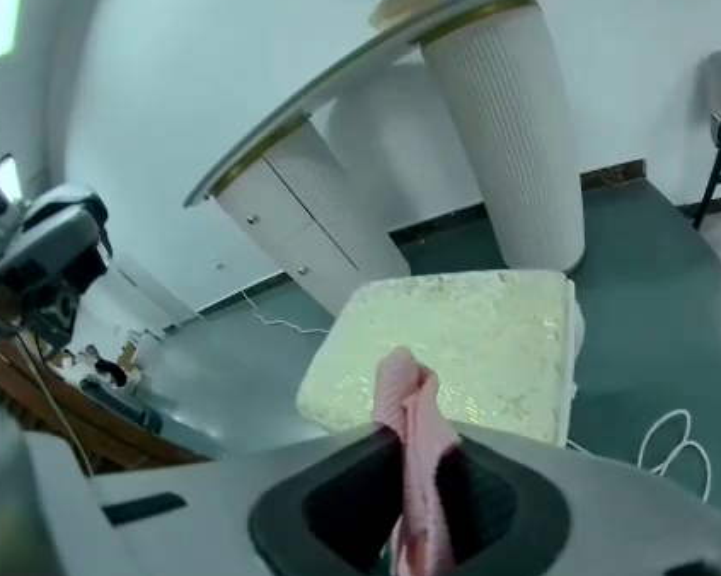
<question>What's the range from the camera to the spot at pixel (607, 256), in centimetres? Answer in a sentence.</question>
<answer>The camera sees the spot at pixel (607, 256) at a depth of 58.3 cm.</answer>
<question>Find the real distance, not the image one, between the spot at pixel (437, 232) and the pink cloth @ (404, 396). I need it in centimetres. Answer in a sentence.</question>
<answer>The pink cloth @ (404, 396) lies at a distance from the spot at pixel (437, 232) of about 120.9 cm.</answer>
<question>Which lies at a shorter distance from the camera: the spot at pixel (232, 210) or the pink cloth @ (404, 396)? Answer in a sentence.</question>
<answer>Weighing the spot at pixel (232, 210) against the pink cloth @ (404, 396) for camera distance, the nearer is the pink cloth @ (404, 396).</answer>
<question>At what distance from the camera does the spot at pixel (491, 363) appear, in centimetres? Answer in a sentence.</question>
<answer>The z-distance from the camera to the spot at pixel (491, 363) is 21.8 cm.</answer>
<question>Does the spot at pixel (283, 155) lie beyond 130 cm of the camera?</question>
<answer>nope</answer>
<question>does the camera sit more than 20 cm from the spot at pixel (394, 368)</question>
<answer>nope</answer>
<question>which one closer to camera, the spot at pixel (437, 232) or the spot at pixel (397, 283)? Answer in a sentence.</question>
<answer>Looking at the spot at pixel (437, 232) and the spot at pixel (397, 283), the camera sits closer to the spot at pixel (397, 283).</answer>
